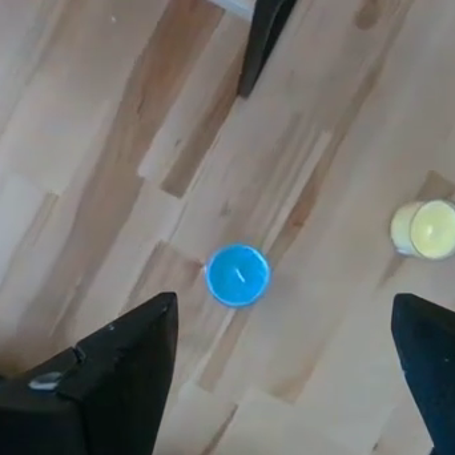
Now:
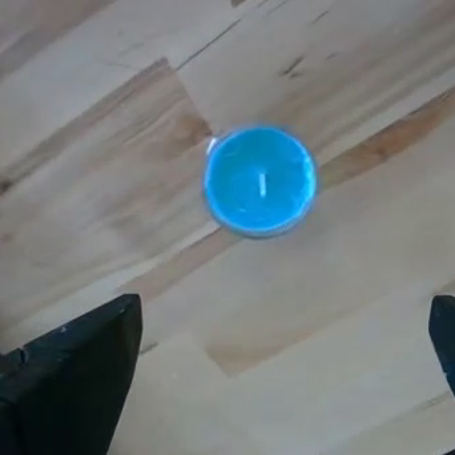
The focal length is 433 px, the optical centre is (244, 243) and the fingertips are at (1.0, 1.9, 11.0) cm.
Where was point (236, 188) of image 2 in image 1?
[229, 284]
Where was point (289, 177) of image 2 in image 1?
[251, 264]
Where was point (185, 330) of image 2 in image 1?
[250, 386]
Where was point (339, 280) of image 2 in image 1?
[319, 305]
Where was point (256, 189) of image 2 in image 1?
[238, 279]
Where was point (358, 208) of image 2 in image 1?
[304, 259]
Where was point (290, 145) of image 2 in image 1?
[242, 249]
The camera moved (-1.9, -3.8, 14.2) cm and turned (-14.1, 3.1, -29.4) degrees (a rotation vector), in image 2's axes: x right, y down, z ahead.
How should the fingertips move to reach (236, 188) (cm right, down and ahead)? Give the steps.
Same point in image 1: (229, 284)
Lens distortion: small
With the camera's turn undone = (229, 284) rotated by (14.1, -3.1, 29.4) degrees = (215, 163)
Shift in y = 163 - 188 = -25 px
Pixels from centre = 163 - 243 = -80 px
Depth = (focal length × move down - pixels from centre × move ahead) / shift = (433 × (-3.8) - (-80) × 14.2) / (-25) = (-1645.4 - (-1136)) / (-25) = -509.4 / (-25) = 20.4 cm
Right of the camera = (x - centre x) × depth / focal length = (236 - 244) × 20.4 / 433 = -0.4 cm
Down from the camera = (y - centre y) × depth / focal length = (188 - 243) × 20.4 / 433 = -2.6 cm
Offset = (right, down, depth) - fingertips = (-0.4, -2.6, 20.4) - (1.0, 1.9, 11.0) = (-1.4, -4.5, 9.4) cm
Would closing now pinch that exact spot? no
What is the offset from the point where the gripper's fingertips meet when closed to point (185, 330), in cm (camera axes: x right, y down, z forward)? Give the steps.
Same point in image 1: (250, 386)
Lens distortion: small
With the camera's turn undone = (250, 386) rotated by (14.1, -3.1, 29.4) degrees = (186, 259)
Shift in y = 259 - 330 = -71 px
Pixels from centre = 259 - 243 = 16 px
Depth = (focal length × move down - pixels from centre × move ahead) / shift = (433 × (-3.8) - 16 × 14.2) / (-71) = (-1645.4 - 227.2) / (-71) = -1872.6 / (-71) = 26.4 cm
Right of the camera = (x - centre x) × depth / focal length = (185 - 244) × 26.4 / 433 = -3.6 cm
Down from the camera = (y - centre y) × depth / focal length = (330 - 243) × 26.4 / 433 = 5.3 cm
Offset = (right, down, depth) - fingertips = (-3.6, 5.3, 26.4) - (1.0, 1.9, 11.0) = (-4.6, 3.4, 15.4) cm
Would closing now pinch that exact spot? no
